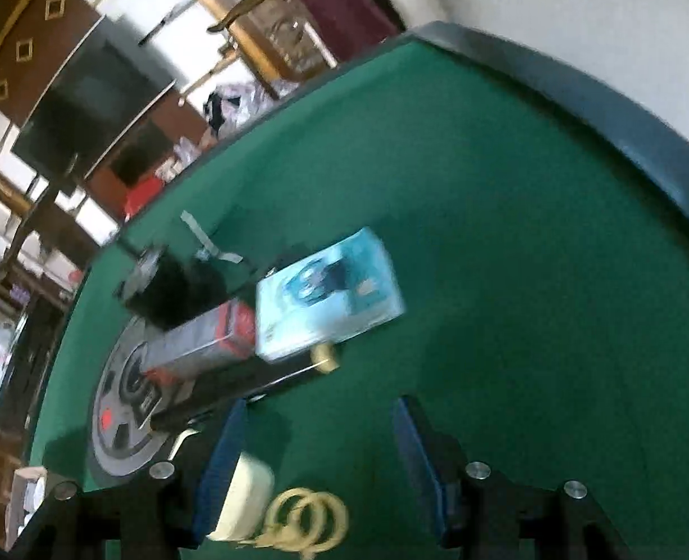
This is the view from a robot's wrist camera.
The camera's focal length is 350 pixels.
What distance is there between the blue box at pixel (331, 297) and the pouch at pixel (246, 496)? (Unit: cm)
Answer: ~10.5 cm
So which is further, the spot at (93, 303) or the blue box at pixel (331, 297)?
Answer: the spot at (93, 303)
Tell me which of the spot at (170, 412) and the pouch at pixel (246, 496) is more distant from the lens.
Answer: the spot at (170, 412)
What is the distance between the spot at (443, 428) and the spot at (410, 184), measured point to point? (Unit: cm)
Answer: ~15.8 cm
